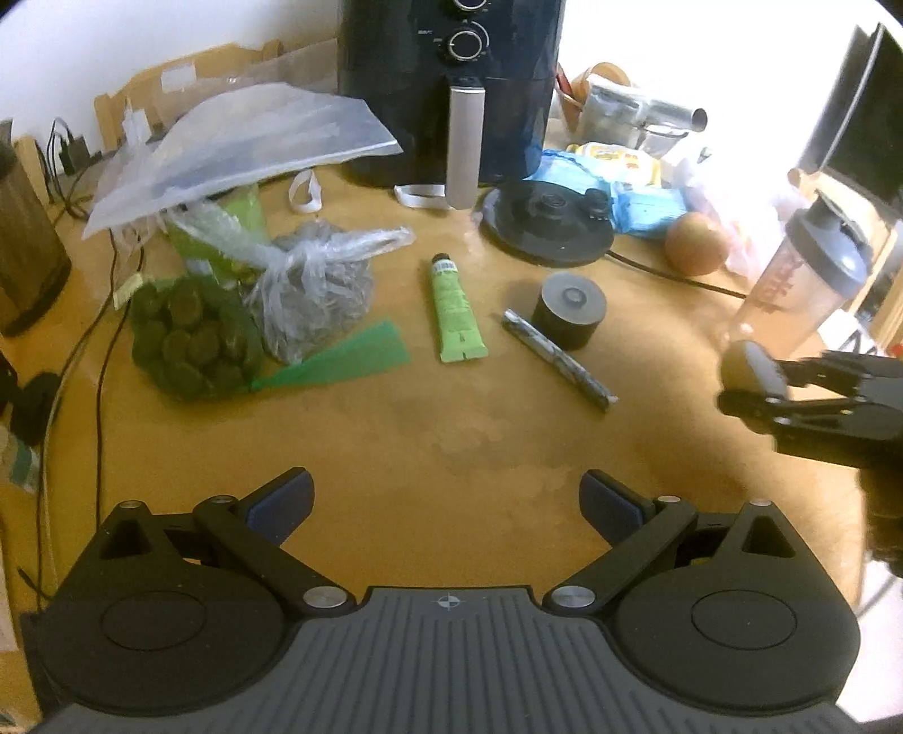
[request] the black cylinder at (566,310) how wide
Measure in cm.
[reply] The black cylinder at (566,310): about 5.1 cm.
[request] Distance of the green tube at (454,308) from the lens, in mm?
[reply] Its depth is about 322 mm.
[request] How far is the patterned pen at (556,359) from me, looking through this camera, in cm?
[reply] I'd estimate 31.5 cm.
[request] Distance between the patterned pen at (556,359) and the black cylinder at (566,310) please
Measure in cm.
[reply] I'd say 3.8 cm.
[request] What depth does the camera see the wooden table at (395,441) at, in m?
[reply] I'd say 0.276 m.
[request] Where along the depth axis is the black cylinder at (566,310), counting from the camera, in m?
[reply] The depth is 0.308 m.
